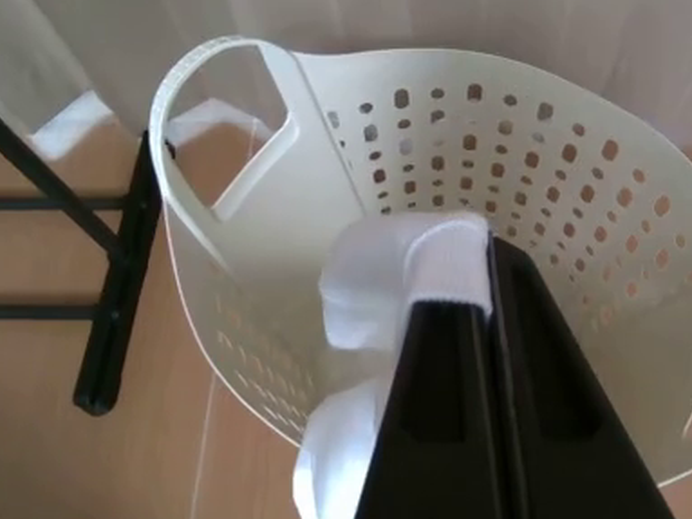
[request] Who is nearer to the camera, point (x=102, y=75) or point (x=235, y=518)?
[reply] point (x=235, y=518)
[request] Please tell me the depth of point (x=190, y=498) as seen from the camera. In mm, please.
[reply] around 669 mm
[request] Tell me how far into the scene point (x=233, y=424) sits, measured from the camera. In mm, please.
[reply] around 701 mm
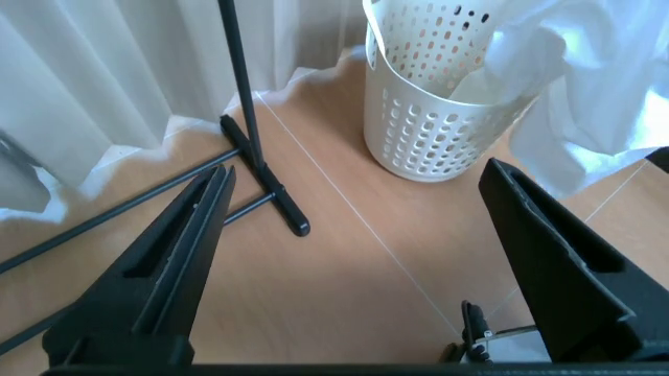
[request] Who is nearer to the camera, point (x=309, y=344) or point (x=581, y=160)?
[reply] point (x=581, y=160)
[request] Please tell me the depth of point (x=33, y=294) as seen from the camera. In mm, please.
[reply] around 693 mm
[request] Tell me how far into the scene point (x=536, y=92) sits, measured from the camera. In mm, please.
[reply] around 544 mm
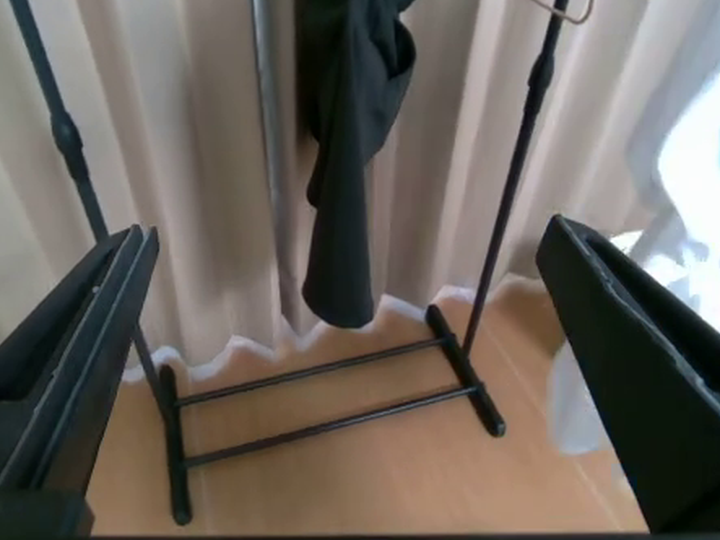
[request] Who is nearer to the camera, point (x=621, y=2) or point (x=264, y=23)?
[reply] point (x=264, y=23)
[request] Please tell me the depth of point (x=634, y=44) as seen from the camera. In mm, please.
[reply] around 1119 mm
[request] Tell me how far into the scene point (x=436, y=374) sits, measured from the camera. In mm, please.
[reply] around 1398 mm
